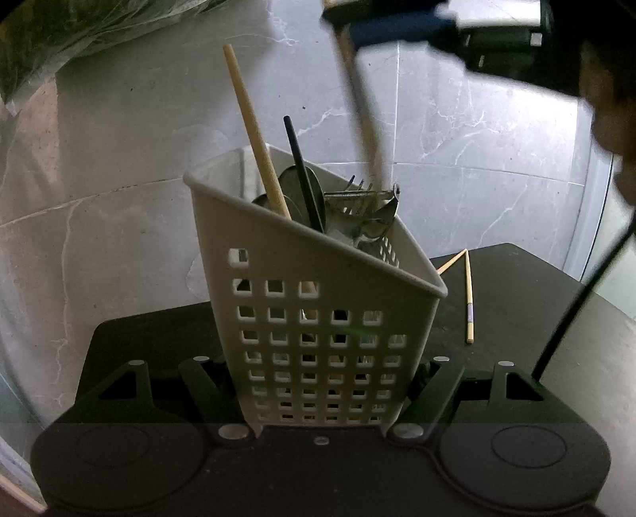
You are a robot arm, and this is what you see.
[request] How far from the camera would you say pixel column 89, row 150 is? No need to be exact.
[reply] 18 cm
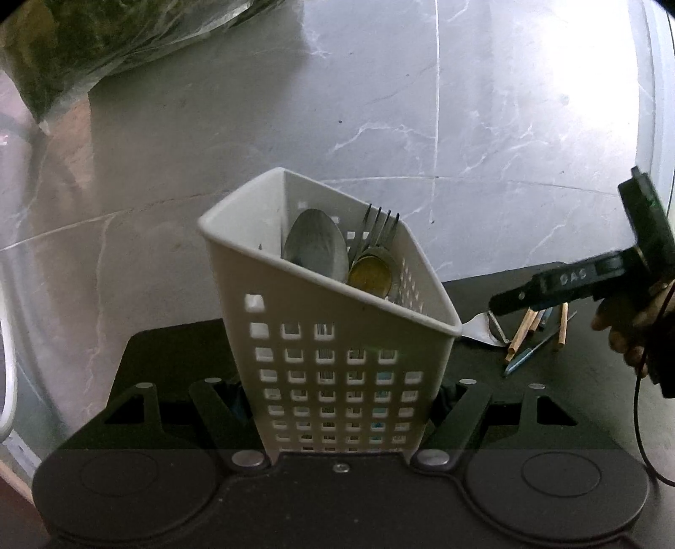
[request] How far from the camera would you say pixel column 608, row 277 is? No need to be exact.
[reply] 16 cm
